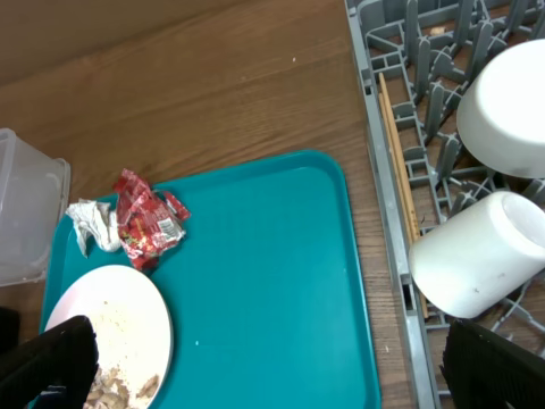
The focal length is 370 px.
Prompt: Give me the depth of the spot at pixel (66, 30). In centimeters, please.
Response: ~61.4 centimeters.

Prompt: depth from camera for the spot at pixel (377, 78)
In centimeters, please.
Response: ~42.6 centimeters.

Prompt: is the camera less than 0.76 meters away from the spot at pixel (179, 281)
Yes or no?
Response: Yes.

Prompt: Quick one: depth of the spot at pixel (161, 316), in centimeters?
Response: ~42.1 centimeters.

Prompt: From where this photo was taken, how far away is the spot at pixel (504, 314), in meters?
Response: ~0.314 meters.

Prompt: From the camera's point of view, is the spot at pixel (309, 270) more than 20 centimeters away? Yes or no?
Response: Yes.

